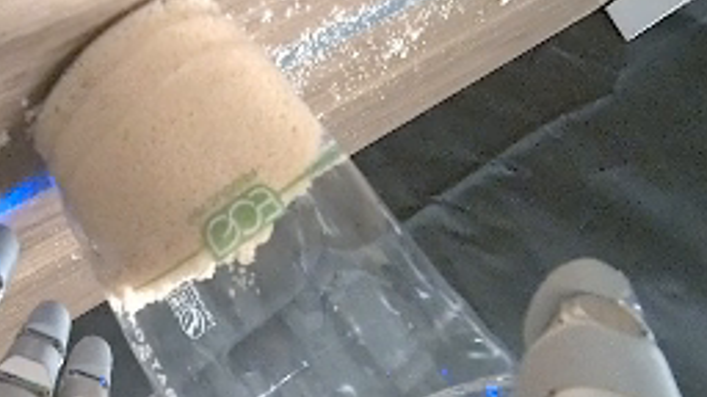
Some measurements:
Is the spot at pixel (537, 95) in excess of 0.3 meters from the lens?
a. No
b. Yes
b
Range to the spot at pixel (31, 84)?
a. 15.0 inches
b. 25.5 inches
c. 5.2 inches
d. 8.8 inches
c
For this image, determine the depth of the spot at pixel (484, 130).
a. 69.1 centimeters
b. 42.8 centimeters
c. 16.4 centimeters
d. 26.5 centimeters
a
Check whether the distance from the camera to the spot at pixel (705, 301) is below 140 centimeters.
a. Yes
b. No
a
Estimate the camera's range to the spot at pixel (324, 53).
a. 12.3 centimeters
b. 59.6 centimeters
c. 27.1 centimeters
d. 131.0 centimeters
c
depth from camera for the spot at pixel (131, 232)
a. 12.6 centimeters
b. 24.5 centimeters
a
